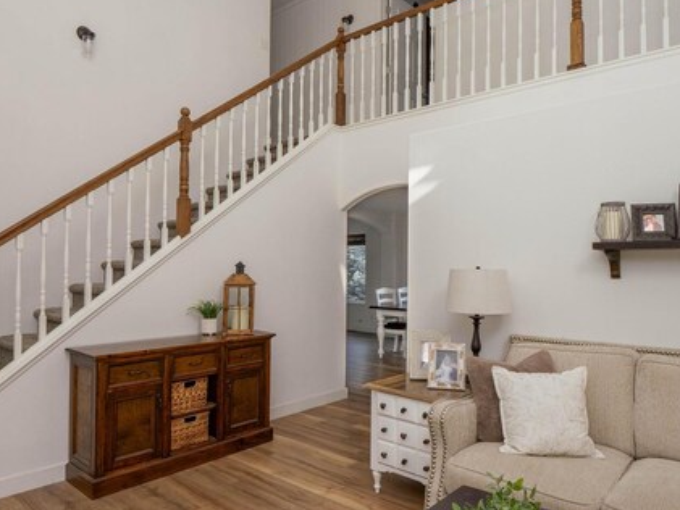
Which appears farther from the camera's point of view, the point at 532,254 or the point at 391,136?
the point at 391,136

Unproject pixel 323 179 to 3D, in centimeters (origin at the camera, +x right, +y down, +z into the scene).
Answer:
(-16, -78, 542)

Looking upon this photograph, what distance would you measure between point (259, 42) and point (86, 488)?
507 cm

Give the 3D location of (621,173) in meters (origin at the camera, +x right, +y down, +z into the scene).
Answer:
(1.76, -0.51, 3.19)

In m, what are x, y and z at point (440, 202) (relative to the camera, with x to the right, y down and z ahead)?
(0.79, -0.41, 4.06)

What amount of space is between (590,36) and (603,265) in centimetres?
287

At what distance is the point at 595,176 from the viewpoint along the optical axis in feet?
10.8

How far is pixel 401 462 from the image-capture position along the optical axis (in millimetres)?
3218

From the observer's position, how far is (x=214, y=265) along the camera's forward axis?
449 cm

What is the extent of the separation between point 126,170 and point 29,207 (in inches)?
43.4

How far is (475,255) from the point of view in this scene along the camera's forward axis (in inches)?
152

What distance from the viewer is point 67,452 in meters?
3.55

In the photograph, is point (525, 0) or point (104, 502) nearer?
point (104, 502)

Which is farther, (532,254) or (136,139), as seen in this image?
(136,139)

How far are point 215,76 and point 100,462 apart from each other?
4.17m

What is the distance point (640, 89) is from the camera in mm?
3136

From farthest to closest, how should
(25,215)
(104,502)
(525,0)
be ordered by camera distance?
(525,0)
(25,215)
(104,502)

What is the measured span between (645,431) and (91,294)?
11.9 ft

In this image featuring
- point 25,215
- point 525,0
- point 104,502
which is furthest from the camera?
point 525,0

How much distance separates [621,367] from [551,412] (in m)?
0.55

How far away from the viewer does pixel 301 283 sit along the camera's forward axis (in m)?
5.19

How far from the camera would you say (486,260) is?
12.4ft

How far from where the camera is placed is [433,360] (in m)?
3.31
